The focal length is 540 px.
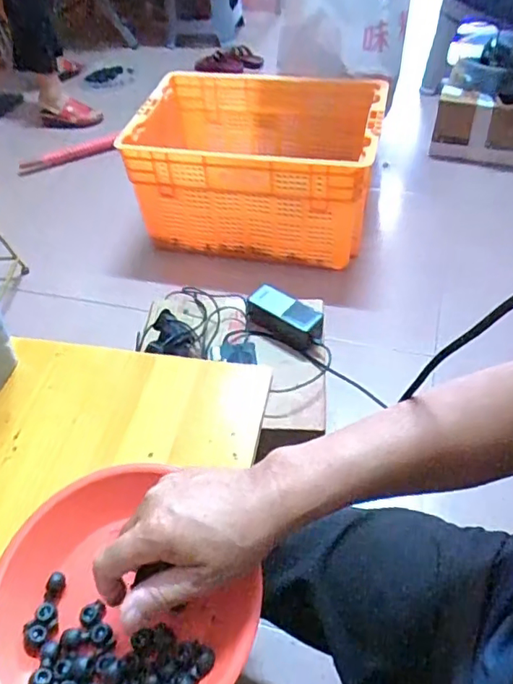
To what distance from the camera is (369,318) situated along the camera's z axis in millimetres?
1260

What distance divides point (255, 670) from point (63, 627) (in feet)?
1.643

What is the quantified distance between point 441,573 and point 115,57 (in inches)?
92.86

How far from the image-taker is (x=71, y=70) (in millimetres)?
2174

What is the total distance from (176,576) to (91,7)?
2515 millimetres

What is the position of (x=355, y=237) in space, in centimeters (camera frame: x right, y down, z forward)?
(23.4, -24.8, 128.7)

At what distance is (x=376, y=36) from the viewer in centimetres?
143.5

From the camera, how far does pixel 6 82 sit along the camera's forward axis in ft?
6.994

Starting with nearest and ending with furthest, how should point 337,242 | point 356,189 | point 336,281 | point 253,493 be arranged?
1. point 253,493
2. point 356,189
3. point 337,242
4. point 336,281

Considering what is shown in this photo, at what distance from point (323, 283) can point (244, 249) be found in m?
0.236

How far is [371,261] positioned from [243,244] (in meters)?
0.338

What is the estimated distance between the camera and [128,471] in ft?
1.460

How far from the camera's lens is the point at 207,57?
2.431m

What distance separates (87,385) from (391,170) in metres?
1.742

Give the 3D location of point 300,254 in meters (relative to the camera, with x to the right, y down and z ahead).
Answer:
(0.109, -0.214, 1.330)

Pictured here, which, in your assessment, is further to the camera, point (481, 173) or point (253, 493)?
point (481, 173)

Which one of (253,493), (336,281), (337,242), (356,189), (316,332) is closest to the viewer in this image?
(253,493)

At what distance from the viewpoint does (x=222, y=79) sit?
143.0cm

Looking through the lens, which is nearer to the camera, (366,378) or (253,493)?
(253,493)

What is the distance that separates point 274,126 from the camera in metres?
1.528

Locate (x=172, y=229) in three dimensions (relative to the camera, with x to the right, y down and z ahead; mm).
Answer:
(-212, -283, 1366)

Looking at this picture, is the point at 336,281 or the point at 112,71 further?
the point at 112,71

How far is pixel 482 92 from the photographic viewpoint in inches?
60.84
